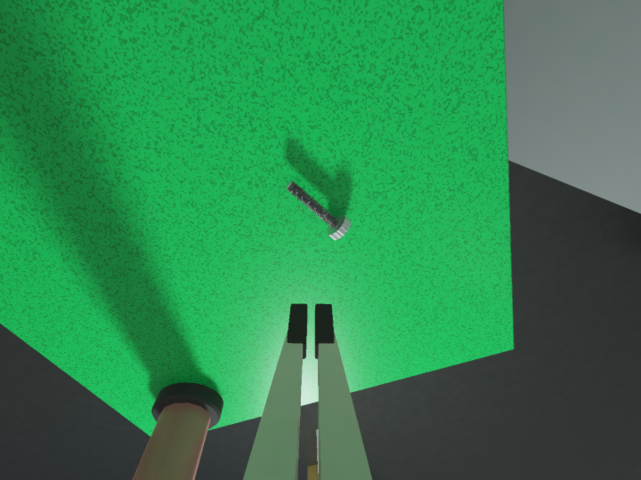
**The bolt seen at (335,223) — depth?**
10.1 in

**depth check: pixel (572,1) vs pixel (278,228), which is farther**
pixel (572,1)

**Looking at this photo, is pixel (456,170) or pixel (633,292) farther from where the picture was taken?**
pixel (633,292)

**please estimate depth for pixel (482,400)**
79.8 in

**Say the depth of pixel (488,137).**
9.5 in

